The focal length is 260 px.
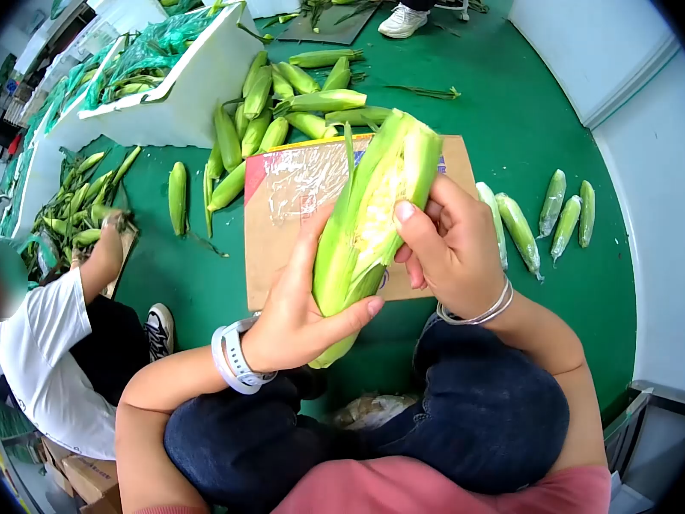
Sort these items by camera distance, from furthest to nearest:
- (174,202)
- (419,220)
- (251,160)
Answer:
(174,202)
(251,160)
(419,220)

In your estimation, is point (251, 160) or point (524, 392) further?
point (251, 160)

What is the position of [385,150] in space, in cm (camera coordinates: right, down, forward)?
(2.7, -6.6, 15.4)

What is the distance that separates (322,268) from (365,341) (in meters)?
0.448

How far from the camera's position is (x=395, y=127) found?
153 millimetres

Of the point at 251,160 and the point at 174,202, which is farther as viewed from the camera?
the point at 174,202

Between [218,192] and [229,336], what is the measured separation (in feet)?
1.794

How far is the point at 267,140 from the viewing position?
629 millimetres

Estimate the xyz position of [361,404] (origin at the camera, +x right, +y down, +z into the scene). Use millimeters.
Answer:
(45, 329, 521)

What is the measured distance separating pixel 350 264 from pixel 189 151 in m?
0.825

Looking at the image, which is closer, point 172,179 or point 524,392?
point 524,392

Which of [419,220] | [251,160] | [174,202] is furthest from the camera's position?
[174,202]

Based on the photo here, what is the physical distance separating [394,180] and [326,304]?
102 mm

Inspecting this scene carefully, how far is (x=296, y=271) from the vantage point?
7.44 inches

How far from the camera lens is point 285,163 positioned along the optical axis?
0.457 metres

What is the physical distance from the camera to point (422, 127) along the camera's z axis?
0.146 m

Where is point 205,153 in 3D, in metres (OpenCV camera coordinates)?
(-0.431, -0.327, 0.706)

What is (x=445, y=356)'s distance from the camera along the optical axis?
0.428 m

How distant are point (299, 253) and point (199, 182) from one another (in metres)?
0.687

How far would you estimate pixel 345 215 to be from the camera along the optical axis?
0.169 meters

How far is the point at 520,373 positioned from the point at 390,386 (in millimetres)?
459

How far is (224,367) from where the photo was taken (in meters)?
0.195

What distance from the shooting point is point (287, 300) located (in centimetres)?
18.6
